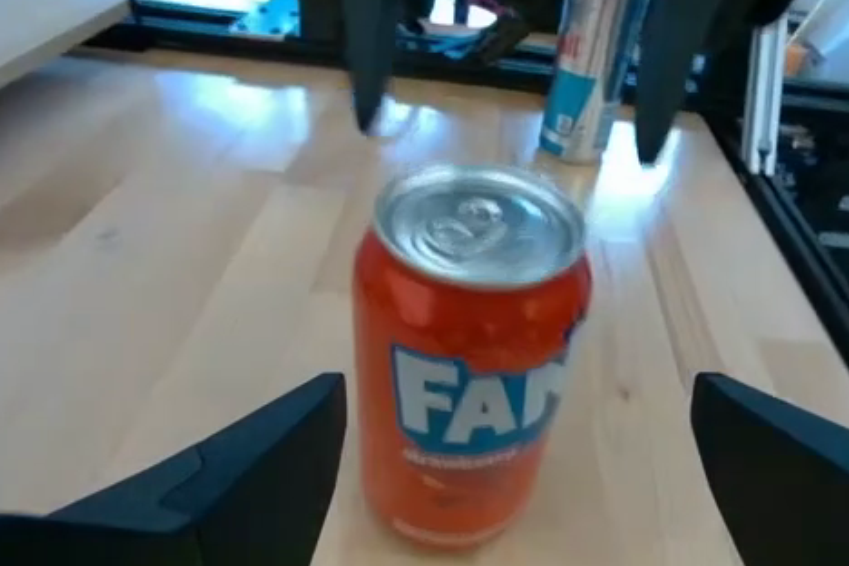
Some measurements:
How much jaw opening does the can at (472, 271) require (millimeters)? Reply in plain English.
=> Looks like 54 millimetres.
What distance is the can at (472, 271) from the camera at (millimeters)? Reply in plain English.
=> I'd say 128 millimetres.
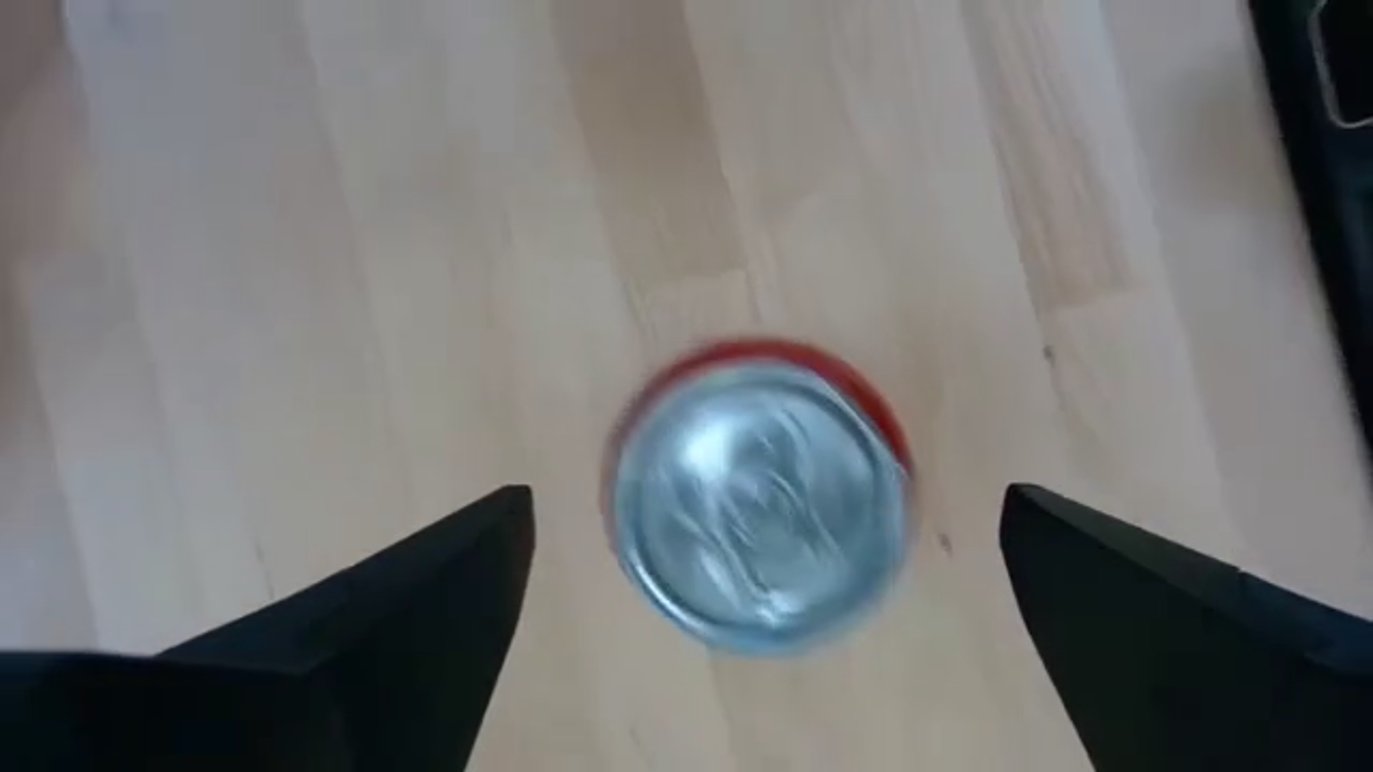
What distance is the can from the camera at (millimeters)? Reply in plain English.
=> I'd say 238 millimetres.
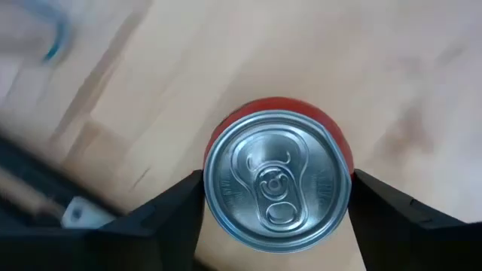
What distance is the can at (279, 159) from the camera at (millimeters)? Reply in plain English.
=> I'd say 88 millimetres.
